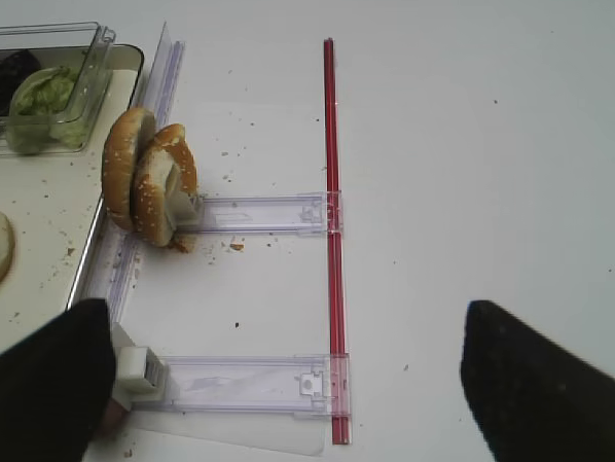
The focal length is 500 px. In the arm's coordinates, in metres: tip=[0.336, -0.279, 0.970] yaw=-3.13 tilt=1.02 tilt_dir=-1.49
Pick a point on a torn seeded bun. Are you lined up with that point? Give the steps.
Torn seeded bun: at (134, 130)
Going straight down, the gripper lands: below the picture
Error right in the picture ≈ -0.121 m
Error up in the picture ≈ 0.204 m
Picture right, in the arm's axes = (cos(yaw), sin(yaw)) = (cos(-3.13), sin(-3.13)) = (-1.000, -0.012)
Picture up, in the arm's axes = (-sin(yaw), cos(yaw)) = (0.012, -1.000)
Move = error right · picture right + error up · picture up = -0.121 · (-1.000, -0.012) + 0.204 · (0.012, -1.000) = (0.123, -0.203) m
New position = tip + move = (0.336, -0.279) + (0.123, -0.203) = (0.459, -0.482) m
Distance to move = √(0.123² + (-0.203)²) = 0.237 m
Lined up (within 0.02 m)? 0.237 ≥ 0.02, so no
